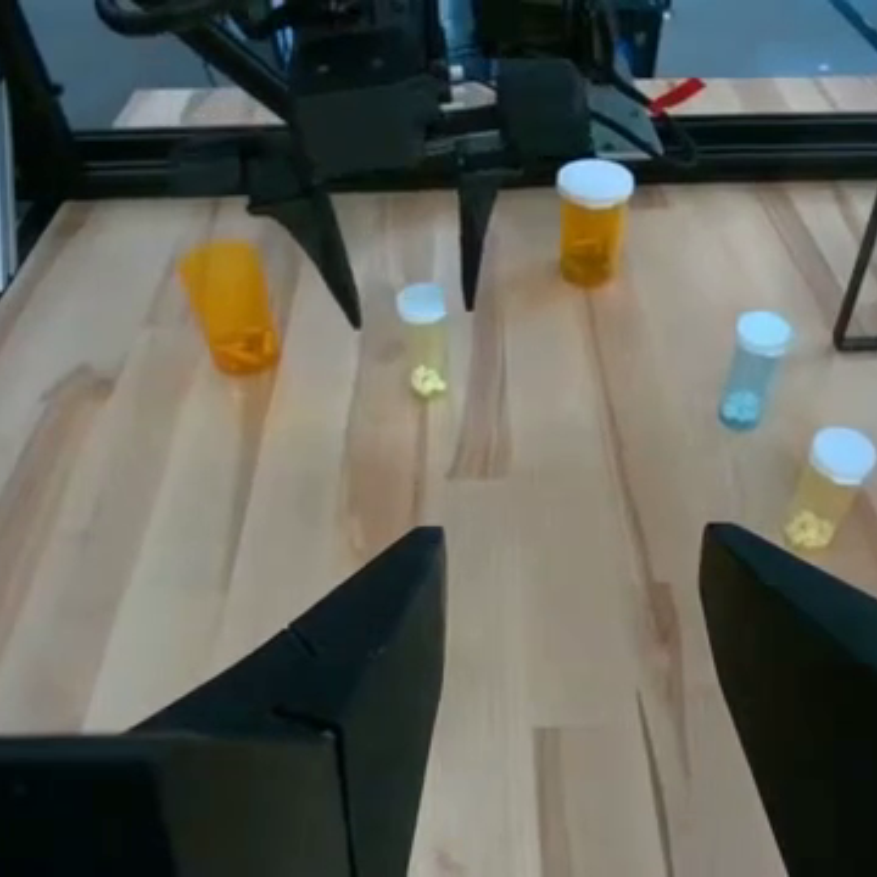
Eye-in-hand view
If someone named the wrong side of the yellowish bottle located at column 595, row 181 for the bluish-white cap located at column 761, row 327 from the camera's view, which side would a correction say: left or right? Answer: right
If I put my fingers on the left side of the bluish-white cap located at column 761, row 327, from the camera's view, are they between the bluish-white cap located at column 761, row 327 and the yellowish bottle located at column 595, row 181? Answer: yes
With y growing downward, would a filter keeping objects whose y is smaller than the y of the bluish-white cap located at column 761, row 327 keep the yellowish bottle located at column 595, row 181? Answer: yes
